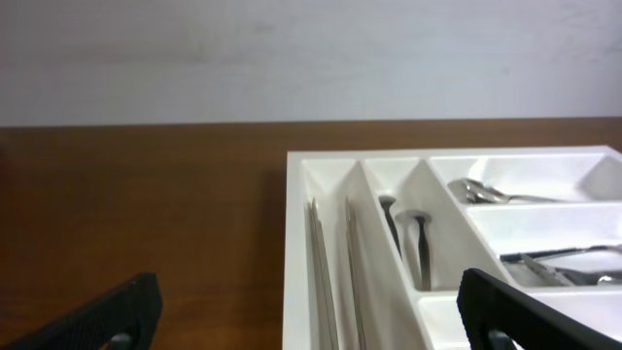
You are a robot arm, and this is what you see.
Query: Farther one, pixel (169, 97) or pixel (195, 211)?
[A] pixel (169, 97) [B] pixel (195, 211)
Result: [A]
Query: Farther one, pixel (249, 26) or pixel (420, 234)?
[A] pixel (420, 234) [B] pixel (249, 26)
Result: [B]
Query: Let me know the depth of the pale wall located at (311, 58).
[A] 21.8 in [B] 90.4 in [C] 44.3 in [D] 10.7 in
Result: [A]
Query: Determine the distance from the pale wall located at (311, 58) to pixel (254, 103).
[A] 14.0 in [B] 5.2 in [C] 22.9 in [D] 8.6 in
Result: [B]
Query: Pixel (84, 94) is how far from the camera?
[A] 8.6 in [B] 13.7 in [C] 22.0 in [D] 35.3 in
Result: [C]
